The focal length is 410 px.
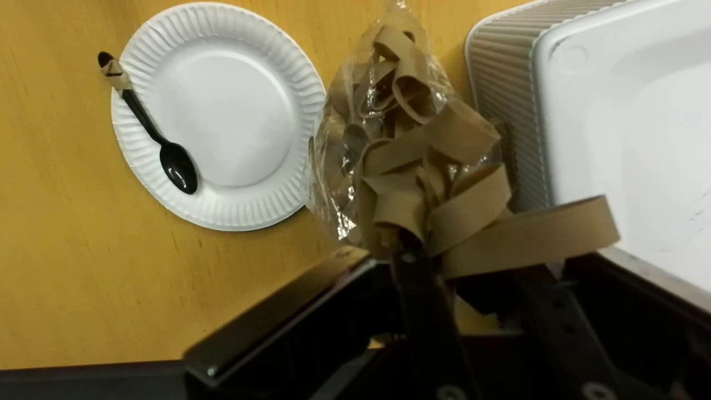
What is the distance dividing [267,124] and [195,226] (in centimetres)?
15.0

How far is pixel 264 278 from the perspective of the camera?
18.63 inches

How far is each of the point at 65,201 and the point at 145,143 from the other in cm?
13.8

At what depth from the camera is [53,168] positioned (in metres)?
0.452

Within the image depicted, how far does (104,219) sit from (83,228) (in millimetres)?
32

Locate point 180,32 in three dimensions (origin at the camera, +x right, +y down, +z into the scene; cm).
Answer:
(-16.0, -15.5, 37.6)

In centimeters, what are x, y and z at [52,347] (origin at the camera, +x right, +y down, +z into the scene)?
(-40.8, 20.0, 55.2)

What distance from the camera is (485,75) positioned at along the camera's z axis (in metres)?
0.316

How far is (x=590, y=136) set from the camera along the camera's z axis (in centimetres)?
22.5

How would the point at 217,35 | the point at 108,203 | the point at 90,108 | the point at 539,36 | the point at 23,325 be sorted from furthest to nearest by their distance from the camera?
the point at 23,325, the point at 108,203, the point at 90,108, the point at 217,35, the point at 539,36

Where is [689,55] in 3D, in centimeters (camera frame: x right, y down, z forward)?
(17.4, -7.5, 21.3)

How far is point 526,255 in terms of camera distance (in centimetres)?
11.4

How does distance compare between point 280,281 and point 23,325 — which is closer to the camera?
point 280,281

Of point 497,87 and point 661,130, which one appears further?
point 497,87

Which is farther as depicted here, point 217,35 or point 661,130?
point 217,35

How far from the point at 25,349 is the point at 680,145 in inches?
29.58

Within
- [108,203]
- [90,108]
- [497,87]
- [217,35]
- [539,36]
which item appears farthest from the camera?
[108,203]

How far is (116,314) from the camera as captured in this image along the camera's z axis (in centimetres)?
51.9

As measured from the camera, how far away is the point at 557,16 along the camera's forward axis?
0.235 metres

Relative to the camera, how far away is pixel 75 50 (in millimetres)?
401

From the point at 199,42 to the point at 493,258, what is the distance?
0.362 meters

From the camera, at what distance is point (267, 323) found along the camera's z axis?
0.096m

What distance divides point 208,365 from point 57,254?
0.528 metres
